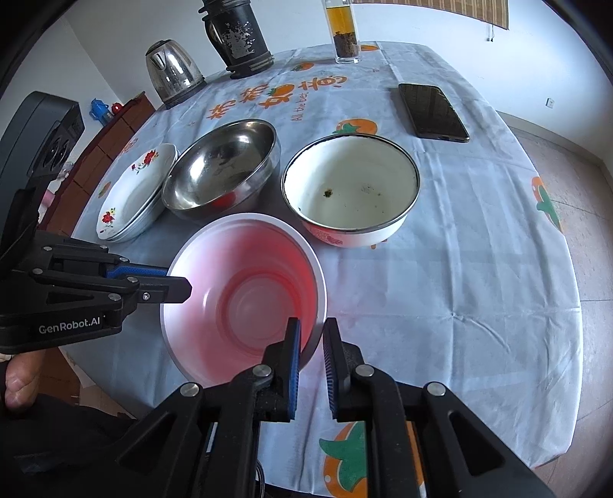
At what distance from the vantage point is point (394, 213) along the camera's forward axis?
0.19 metres

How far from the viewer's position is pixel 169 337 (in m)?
0.13

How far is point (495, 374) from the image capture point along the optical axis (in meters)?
0.12

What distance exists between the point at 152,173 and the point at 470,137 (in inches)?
18.60

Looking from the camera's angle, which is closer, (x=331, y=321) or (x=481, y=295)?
(x=331, y=321)

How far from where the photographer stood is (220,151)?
231 millimetres

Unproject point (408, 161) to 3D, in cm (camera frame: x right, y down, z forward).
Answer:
(7.8, -8.0, 16.0)

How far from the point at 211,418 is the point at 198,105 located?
0.65 m

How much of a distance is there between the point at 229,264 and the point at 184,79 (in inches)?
28.68

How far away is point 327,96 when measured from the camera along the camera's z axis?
1.024 feet

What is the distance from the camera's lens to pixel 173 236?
0.809 feet

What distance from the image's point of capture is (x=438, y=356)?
0.14 meters

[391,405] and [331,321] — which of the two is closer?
[391,405]

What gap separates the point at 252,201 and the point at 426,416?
0.629 feet

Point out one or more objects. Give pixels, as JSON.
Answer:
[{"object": "dark jug", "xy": [238, 34]}, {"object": "steel kettle", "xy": [172, 71]}]

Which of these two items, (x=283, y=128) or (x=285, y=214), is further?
(x=283, y=128)

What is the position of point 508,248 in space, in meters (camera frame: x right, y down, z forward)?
(0.182, -0.014, 0.157)

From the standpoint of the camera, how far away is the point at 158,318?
0.20 m
